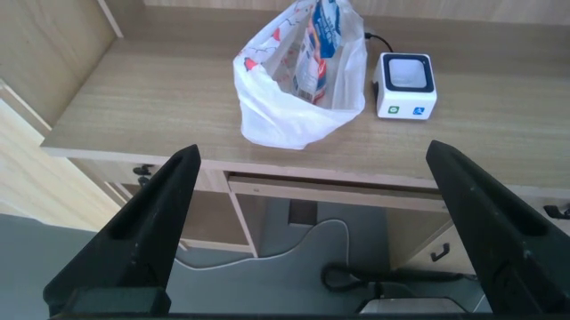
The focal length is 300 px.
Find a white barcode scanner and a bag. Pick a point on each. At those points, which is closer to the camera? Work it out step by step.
White barcode scanner: pixel (403, 80), depth ~ 50.4 cm
Bag: pixel (286, 123), depth ~ 44.3 cm
Comparison: 44.3 < 50.4
Answer: bag
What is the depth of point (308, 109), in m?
0.432
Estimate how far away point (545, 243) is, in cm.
7.5
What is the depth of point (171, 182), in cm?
10.4
